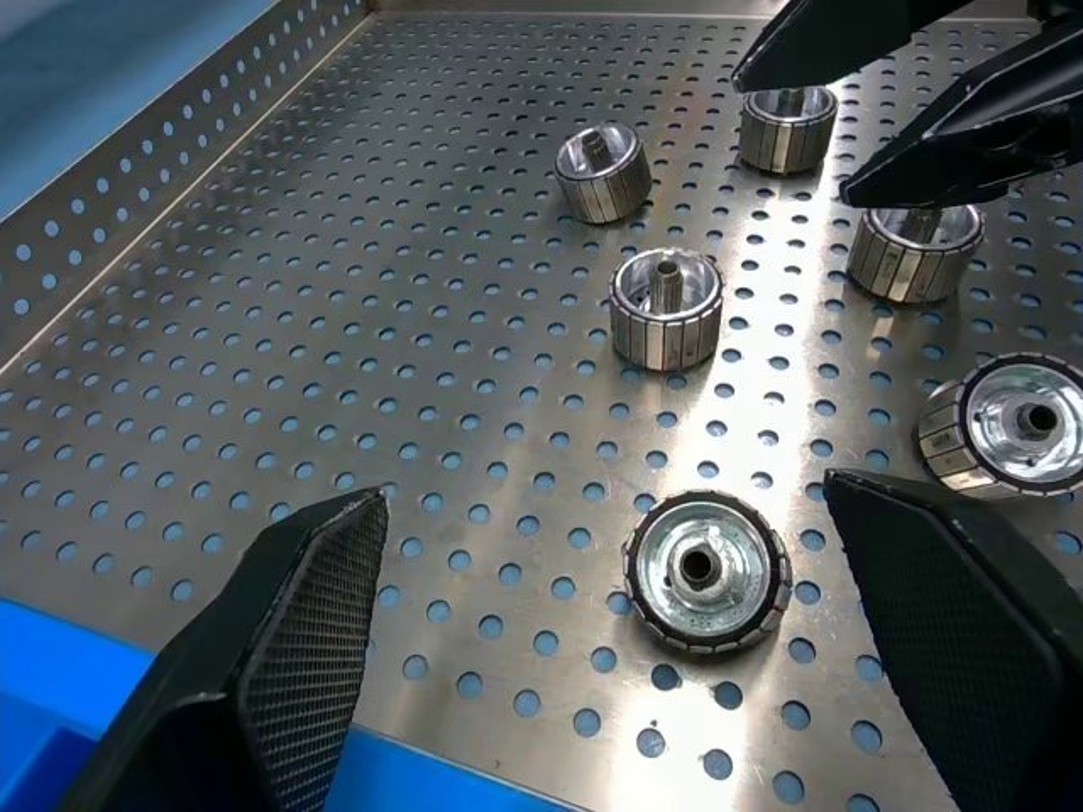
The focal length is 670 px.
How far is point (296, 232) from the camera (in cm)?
29.7
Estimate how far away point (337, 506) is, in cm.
9.2
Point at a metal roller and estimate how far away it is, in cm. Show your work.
Position in the image: (999, 430)
Edges: (1000, 356), (1000, 496)
Size in the image = 496 − 356 = 140 px
Actual size ≈ 3.7 cm
Depth = focal length × actual size / size in the image = 670 × 3.7 / 140 = 17.7 cm
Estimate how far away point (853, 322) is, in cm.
22.7
